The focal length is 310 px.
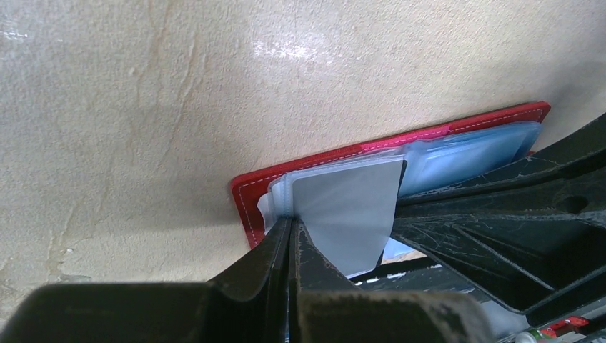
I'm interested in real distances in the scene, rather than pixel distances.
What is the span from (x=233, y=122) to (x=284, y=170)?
0.031 metres

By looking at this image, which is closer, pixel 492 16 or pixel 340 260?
pixel 492 16

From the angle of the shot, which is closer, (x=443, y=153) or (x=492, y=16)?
(x=492, y=16)

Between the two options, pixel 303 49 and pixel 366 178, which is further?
pixel 366 178

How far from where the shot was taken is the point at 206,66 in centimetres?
9.1

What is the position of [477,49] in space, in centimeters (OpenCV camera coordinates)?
(6.7, -4.9, 12.0)

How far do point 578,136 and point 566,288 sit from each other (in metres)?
0.067

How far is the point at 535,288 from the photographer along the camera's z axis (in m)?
0.141

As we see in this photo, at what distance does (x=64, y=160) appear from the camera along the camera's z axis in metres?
0.096

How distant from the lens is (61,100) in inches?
3.31

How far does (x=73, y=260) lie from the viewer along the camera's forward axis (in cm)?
12.6

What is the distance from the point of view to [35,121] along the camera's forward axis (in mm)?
86

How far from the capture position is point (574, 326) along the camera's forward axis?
13.4cm

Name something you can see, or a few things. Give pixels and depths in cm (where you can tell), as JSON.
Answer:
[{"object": "grey card", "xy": [350, 207], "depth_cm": 15.1}, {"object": "clear sleeve", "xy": [275, 196]}]

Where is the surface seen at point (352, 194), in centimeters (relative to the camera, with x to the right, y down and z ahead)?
(2.1, 0.9, 14.6)

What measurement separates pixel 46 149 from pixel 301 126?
0.267 feet

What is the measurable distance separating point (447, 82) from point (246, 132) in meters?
0.085

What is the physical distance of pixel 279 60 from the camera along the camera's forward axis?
9.7 centimetres
